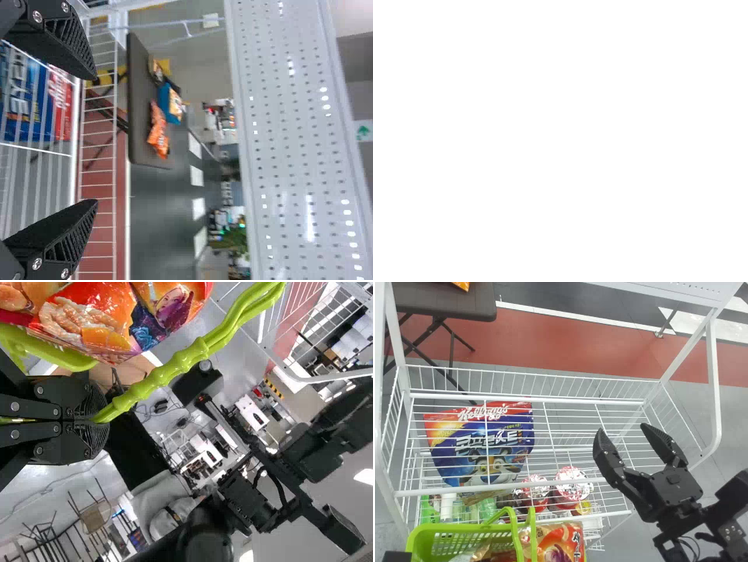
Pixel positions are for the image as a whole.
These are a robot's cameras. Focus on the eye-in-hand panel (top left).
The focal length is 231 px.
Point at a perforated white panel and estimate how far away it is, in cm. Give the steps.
Position in the image: (297, 140)
Edges: (239, 145), (355, 134)
Span in pixels = √((355 − 239)² + (145 − 134)²) = 117 px
Actual span ≈ 19.0 cm
Distance = focal length × actual span / span in pixels = 231 × 19.0 / 117 = 37.5 cm
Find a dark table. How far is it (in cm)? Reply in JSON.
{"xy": [140, 105], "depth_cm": 131.3}
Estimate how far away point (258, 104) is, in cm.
41.9
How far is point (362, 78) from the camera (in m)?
2.120
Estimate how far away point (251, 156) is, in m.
0.403
